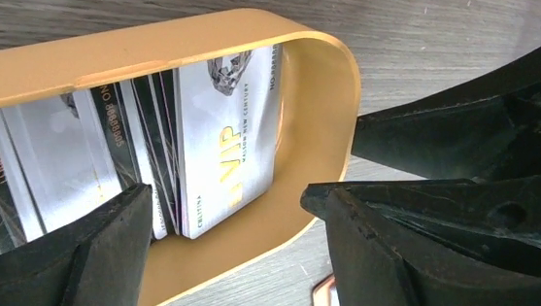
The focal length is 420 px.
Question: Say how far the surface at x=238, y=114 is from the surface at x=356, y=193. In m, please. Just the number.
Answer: 0.055

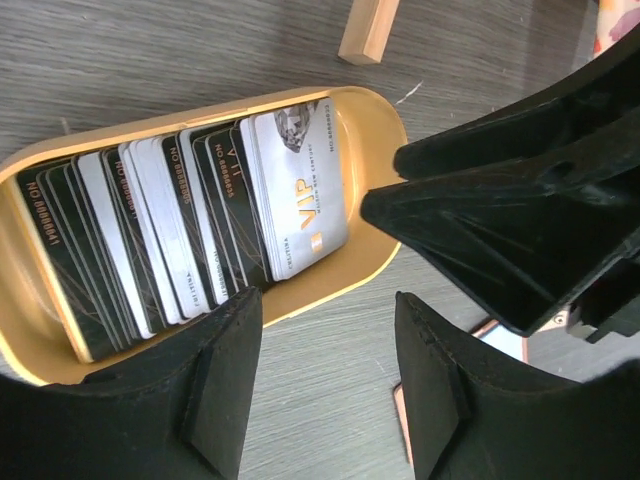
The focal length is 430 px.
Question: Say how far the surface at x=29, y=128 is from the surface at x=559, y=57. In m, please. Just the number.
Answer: 0.357

